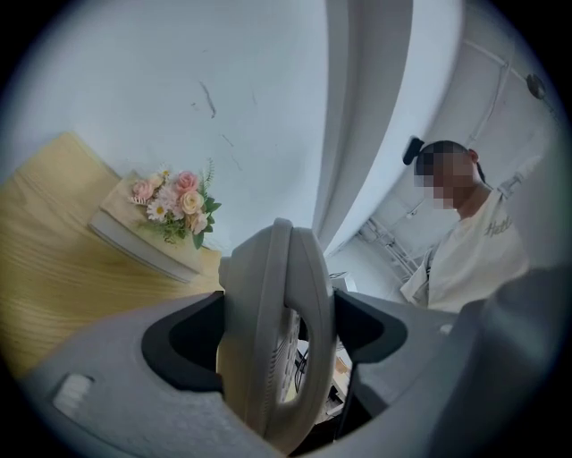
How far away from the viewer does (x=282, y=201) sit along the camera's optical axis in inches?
24.78

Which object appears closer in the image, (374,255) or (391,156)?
(391,156)

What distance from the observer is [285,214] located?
0.726 m

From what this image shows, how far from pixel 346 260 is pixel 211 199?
3.463 meters

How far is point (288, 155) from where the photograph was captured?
1.439ft

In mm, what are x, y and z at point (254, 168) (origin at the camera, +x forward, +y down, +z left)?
(402, -187, 97)

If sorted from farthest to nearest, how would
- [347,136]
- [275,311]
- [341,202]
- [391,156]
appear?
[341,202] → [391,156] → [347,136] → [275,311]

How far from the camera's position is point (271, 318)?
6.5 cm

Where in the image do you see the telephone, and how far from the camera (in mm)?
(267,304), 67 mm

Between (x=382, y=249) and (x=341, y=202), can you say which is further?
(x=382, y=249)

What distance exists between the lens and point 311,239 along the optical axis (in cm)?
8.2

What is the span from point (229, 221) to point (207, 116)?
1.167 ft

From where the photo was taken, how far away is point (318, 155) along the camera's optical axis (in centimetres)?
52.8

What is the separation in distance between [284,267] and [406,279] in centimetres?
407.8

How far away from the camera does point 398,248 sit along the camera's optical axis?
241.4 centimetres

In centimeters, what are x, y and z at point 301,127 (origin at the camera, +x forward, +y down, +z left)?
(38.0, -32.8, -5.4)

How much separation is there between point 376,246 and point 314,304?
3.752m

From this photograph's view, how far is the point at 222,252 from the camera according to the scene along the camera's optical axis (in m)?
0.583
